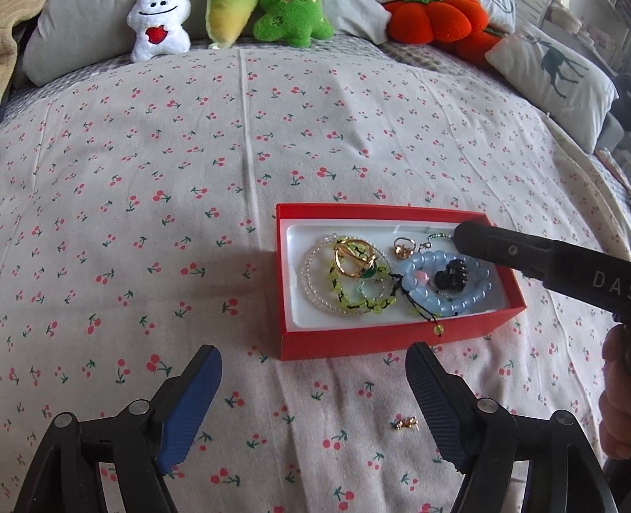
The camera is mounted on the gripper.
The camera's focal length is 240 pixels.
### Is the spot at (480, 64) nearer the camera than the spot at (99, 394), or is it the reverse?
spot at (99, 394)

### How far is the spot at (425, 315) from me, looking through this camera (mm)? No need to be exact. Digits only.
186

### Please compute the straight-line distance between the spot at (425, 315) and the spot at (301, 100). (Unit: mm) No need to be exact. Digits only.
294

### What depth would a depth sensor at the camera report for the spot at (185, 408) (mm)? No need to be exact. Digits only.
77

